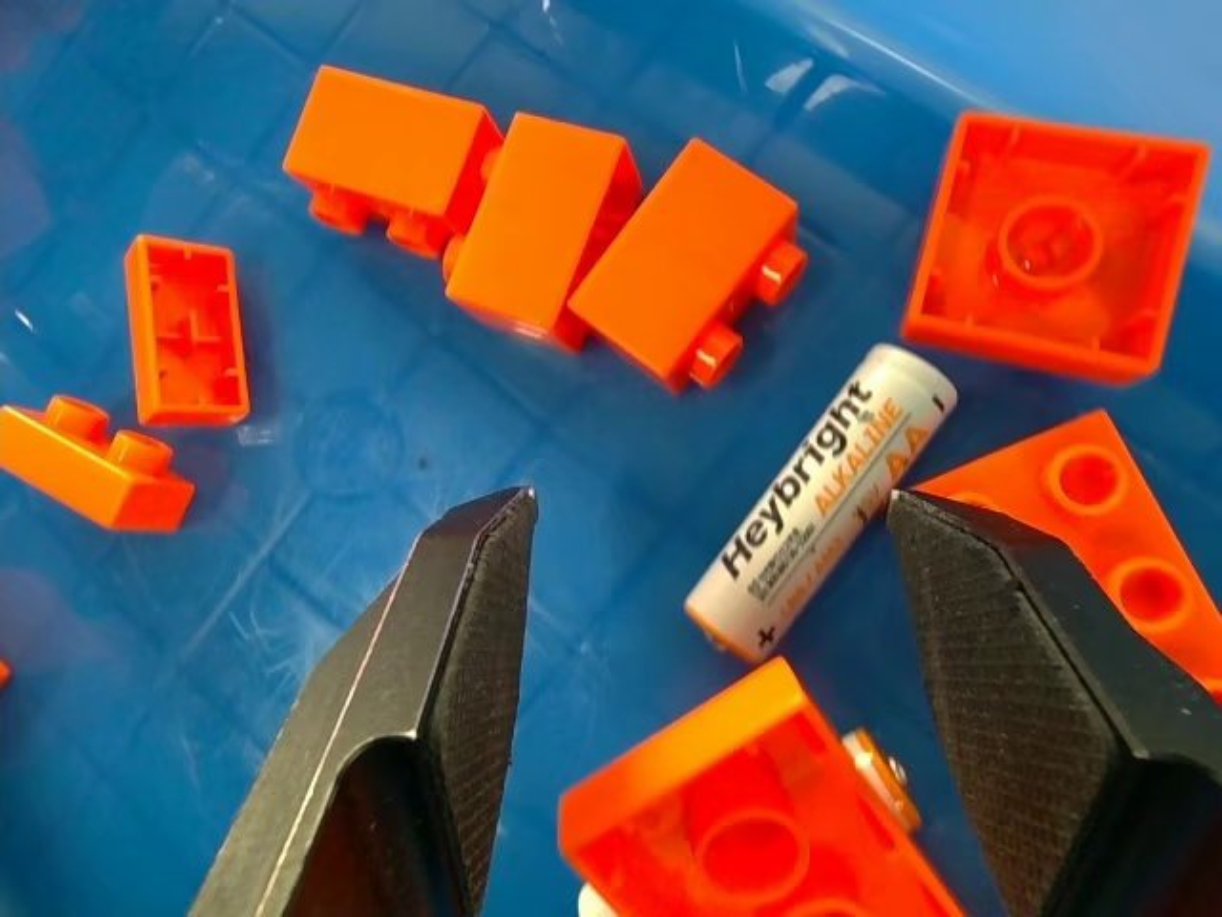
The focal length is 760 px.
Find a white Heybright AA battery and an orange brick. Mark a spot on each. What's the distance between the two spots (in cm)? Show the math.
White Heybright AA battery: pixel (821, 501), depth ≈ 11.7 cm
Orange brick: pixel (755, 812), depth ≈ 9.4 cm
Offset in the image plane ≈ 4.1 cm
Depth offset = 11.7 − 9.4 = 2.3 cm
Straight-line distance = √(offset in the image plane² + depth offset²) = √(4.1² + 2.3²) = 4.7 cm
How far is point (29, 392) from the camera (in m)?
0.171
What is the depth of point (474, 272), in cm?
12.9
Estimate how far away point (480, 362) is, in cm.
14.7
